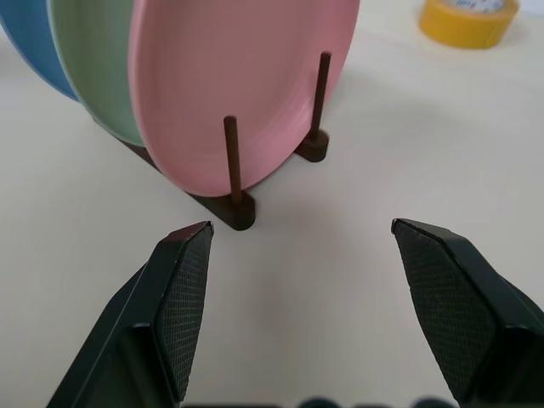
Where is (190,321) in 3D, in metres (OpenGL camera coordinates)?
(-0.018, -0.027, -0.078)

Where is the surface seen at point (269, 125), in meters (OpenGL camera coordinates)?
(0.001, 0.063, -0.269)

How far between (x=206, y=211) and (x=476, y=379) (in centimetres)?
21.0

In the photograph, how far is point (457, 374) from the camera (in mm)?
70

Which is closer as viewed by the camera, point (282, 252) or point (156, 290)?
point (156, 290)

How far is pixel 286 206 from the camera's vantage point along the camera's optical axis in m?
0.260

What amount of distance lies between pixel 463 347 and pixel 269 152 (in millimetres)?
218

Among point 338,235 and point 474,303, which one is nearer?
point 474,303

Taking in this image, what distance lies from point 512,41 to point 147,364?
0.553 m

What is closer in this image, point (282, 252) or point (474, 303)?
point (474, 303)

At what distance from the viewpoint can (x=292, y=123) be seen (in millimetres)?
282

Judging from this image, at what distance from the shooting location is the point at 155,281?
6.7 cm

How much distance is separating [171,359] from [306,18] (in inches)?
10.01

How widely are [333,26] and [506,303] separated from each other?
0.257m

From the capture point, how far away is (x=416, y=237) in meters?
0.089

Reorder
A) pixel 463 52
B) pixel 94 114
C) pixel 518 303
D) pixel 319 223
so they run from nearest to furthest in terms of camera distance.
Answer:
pixel 518 303
pixel 94 114
pixel 319 223
pixel 463 52

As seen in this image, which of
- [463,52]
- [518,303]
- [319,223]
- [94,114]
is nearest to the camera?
[518,303]

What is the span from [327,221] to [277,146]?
0.074 meters

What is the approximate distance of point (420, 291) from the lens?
8.7 cm

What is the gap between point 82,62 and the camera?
16.7 centimetres

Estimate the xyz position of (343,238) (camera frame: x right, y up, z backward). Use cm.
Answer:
(5.5, -2.5, -24.2)

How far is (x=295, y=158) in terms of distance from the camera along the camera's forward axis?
11.36 inches

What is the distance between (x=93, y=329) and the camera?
0.060 meters
